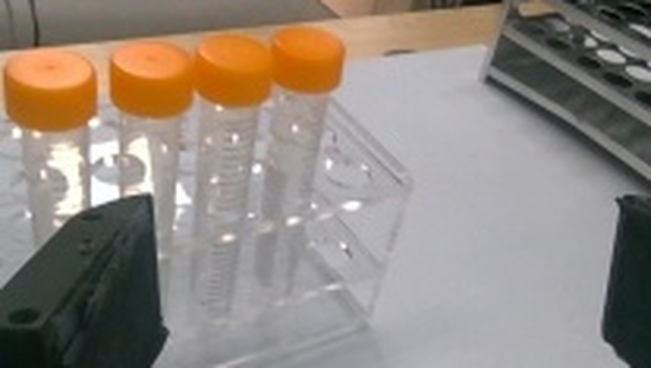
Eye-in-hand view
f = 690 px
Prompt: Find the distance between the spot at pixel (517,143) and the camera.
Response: 16.4 inches.

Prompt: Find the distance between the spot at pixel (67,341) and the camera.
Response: 2.7 inches.

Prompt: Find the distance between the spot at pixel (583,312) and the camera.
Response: 11.9 inches.

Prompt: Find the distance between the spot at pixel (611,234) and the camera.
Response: 14.1 inches.

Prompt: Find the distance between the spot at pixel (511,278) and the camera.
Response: 12.4 inches.

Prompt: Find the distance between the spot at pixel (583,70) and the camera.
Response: 16.2 inches.

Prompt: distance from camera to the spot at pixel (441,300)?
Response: 11.6 inches.

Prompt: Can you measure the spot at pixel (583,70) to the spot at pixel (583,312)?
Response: 6.7 inches.

